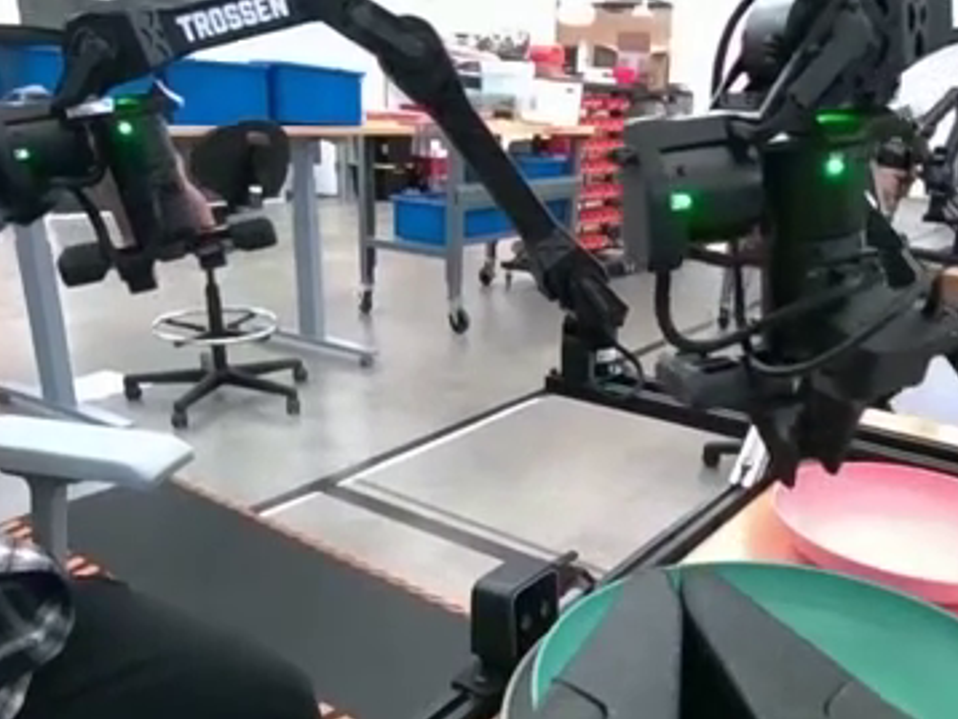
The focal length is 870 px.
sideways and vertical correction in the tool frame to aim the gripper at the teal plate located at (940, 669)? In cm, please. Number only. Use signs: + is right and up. [18.1, -19.7]
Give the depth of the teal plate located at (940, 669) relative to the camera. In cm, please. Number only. 45.7
